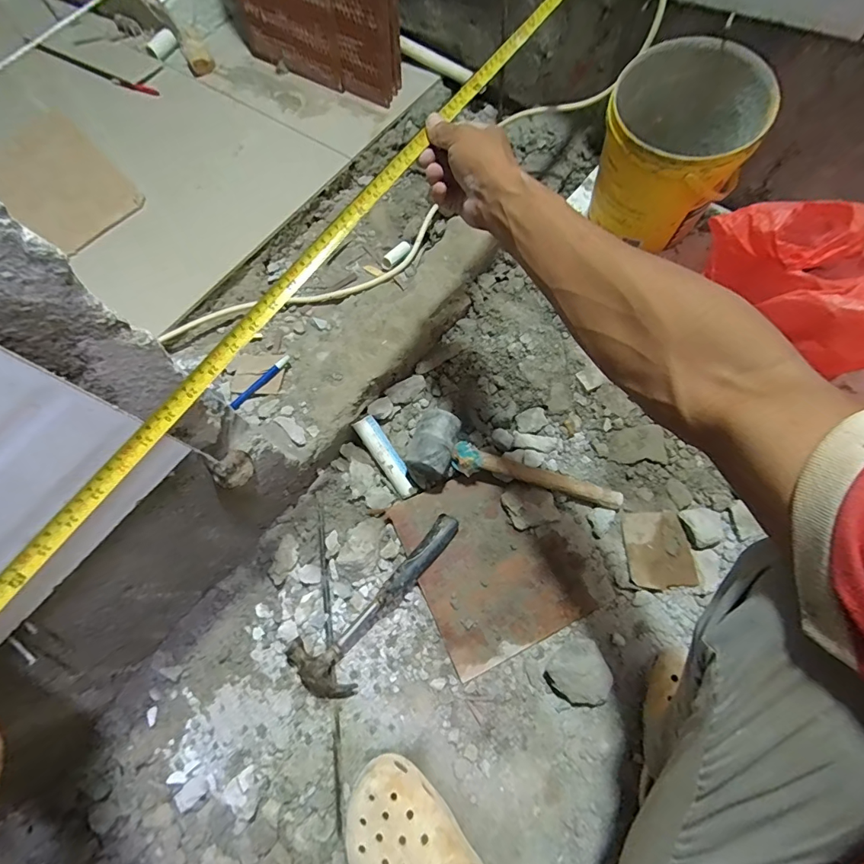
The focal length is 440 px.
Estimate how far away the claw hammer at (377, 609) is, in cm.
56.5
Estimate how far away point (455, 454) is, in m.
0.57
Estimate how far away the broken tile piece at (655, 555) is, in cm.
60.1
